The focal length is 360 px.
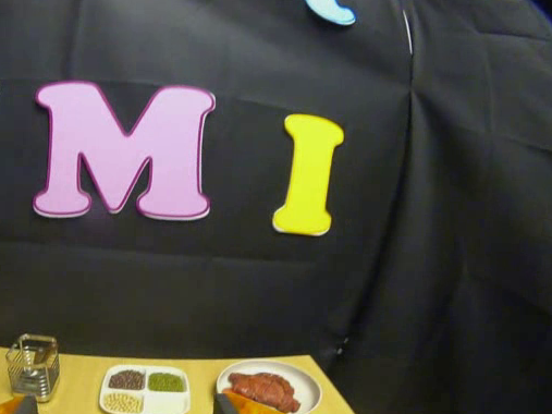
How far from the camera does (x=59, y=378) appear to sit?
49.6cm

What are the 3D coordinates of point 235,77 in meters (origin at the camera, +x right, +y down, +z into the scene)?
(-0.064, -0.330, 0.758)

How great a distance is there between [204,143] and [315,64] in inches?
15.46

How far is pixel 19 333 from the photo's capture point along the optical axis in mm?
584

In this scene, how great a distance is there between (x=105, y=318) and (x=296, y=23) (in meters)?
0.957

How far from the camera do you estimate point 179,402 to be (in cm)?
50.9

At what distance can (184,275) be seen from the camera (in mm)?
734

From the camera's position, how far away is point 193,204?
0.728m

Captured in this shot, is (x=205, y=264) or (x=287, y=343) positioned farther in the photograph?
(x=287, y=343)

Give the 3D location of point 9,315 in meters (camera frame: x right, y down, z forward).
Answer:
(-0.560, 0.264, 0.574)

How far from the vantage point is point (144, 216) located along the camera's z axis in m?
0.687

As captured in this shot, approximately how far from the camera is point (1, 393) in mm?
397

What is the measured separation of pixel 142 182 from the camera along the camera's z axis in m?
0.679

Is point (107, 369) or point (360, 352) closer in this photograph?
point (107, 369)

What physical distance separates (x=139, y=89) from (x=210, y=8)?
31.2 centimetres

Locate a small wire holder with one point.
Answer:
(34,365)

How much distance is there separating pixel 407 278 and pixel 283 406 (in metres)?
0.556

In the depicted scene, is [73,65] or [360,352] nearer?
[73,65]
